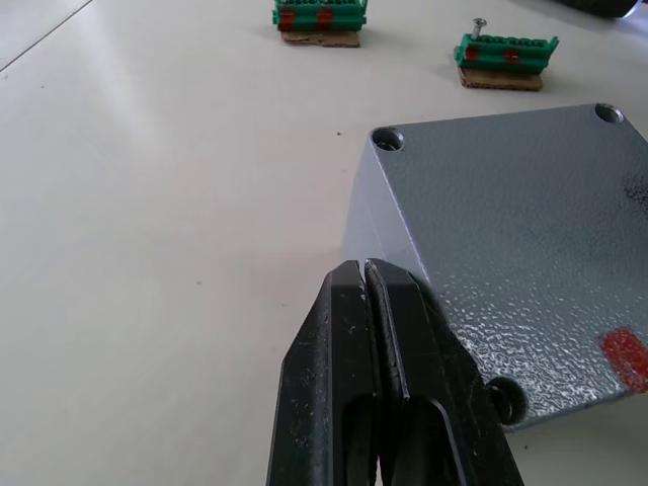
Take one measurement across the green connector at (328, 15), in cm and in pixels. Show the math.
Real span ~ 4.9 cm
Edges: (272, 15), (365, 15)
Span in the image = 365 - 272 = 93 px
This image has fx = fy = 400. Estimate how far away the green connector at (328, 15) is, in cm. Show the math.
Depth = focal length * real span / span in the image = 400 * 4.9 / 93 = 21.1 cm
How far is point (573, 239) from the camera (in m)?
0.09
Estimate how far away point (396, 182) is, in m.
0.09
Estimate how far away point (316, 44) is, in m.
0.21
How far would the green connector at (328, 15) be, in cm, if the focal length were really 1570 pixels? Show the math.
Depth = focal length * real span / span in the image = 1570 * 4.9 / 93 = 82.7 cm
